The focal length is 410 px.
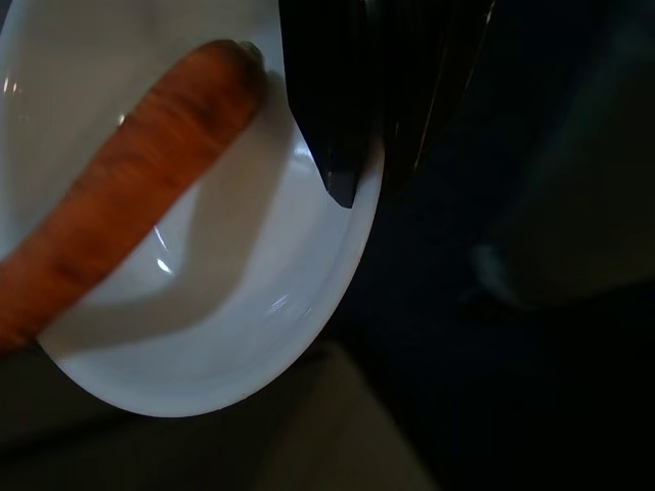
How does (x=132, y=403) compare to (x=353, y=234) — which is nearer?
(x=353, y=234)

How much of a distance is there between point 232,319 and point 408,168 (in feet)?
0.267

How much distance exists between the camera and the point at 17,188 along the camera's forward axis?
150mm

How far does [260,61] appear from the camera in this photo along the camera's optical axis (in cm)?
12.3

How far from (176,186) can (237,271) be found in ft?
0.110

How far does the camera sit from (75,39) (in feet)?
0.477

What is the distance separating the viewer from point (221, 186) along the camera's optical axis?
5.48 inches

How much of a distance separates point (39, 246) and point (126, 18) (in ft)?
0.281

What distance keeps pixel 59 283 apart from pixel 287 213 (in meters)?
0.071

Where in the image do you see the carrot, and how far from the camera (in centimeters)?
[122,174], 11.4 centimeters

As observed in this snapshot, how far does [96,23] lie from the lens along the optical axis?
143 millimetres

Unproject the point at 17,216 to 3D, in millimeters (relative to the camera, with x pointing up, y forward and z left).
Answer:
(14, 150, 115)

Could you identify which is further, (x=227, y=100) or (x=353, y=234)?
(x=227, y=100)

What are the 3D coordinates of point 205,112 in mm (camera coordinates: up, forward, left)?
(39, 113, 34)

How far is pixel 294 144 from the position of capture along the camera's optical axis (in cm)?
12.7

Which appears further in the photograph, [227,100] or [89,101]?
[89,101]

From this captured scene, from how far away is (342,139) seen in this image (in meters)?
0.071

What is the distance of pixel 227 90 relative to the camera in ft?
0.375
